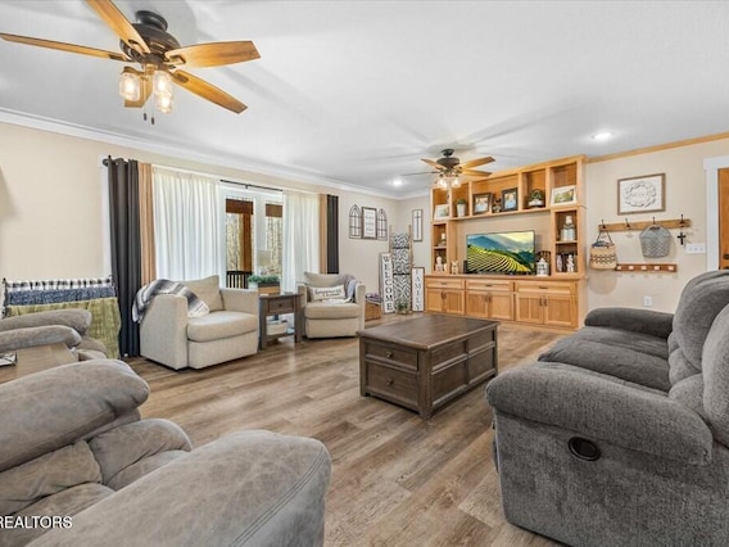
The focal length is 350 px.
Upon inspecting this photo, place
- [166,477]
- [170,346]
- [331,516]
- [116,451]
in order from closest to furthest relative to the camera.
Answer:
[166,477] < [116,451] < [331,516] < [170,346]

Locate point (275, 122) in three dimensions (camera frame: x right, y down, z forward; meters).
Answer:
(-0.88, -1.49, 3.46)

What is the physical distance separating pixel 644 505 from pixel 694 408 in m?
0.32

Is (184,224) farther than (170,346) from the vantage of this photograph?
Yes

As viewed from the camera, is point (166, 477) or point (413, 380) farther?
point (413, 380)

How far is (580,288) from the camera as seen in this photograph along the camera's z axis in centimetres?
473

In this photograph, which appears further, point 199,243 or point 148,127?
point 199,243

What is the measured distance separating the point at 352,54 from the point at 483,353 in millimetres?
2387

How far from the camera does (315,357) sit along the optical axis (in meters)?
3.65

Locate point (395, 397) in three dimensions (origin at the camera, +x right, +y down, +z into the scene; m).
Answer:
(0.22, 0.85, 2.40)

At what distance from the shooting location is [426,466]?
174 centimetres

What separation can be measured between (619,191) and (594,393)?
15.4 feet

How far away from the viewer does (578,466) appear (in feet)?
3.79

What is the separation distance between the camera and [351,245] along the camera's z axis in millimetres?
6227

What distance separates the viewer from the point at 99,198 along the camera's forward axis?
11.9 feet

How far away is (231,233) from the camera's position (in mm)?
4703

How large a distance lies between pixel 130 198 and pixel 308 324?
2383 millimetres

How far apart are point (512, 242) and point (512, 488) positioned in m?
4.68

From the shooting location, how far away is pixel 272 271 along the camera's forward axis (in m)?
5.11

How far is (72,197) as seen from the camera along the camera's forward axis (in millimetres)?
3465

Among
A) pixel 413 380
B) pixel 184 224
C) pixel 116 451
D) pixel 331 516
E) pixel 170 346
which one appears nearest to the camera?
pixel 116 451

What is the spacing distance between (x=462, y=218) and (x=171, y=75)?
192 inches

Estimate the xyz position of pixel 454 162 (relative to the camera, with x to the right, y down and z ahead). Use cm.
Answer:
(109, -133, 421)
